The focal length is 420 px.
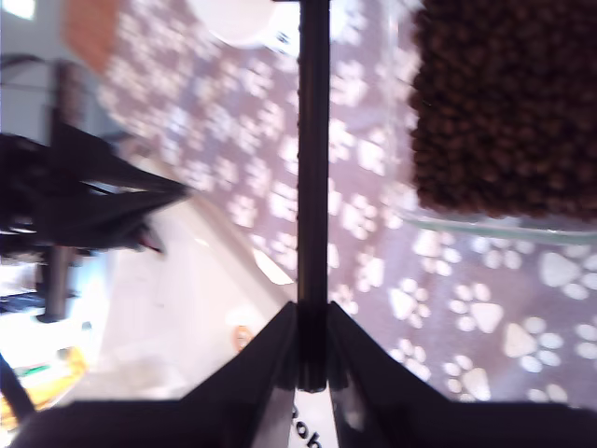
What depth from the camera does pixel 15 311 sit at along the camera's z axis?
245.0cm

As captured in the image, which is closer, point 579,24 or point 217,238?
point 579,24

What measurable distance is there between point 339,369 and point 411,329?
0.217m

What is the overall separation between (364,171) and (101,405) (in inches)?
10.85

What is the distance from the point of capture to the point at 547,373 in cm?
24.4

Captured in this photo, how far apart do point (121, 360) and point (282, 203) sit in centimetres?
42.5

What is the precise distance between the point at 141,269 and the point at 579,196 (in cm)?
51.2

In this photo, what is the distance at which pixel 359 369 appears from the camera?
0.292ft

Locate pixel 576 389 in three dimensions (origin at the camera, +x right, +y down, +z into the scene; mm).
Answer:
(150, 91, 234)

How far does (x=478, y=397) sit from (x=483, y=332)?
4.4 cm

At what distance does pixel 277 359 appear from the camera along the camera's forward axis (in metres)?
0.093

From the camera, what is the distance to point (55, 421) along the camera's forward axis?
54 mm

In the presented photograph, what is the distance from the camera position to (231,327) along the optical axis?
445mm

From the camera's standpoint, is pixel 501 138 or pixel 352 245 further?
pixel 352 245

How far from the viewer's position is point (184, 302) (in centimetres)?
50.3

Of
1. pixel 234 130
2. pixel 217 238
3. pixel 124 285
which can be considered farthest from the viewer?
pixel 124 285

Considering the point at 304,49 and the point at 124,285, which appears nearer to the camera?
the point at 304,49

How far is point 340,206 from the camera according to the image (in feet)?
1.097

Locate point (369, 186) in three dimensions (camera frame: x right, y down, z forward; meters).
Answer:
(0.048, -0.030, 0.313)

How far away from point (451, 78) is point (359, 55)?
103 mm

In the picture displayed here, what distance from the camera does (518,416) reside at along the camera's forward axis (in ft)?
0.180

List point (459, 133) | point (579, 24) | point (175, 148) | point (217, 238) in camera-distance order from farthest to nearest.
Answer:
point (175, 148) → point (217, 238) → point (459, 133) → point (579, 24)

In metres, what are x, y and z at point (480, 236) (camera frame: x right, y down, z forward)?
(0.108, 0.007, 0.261)
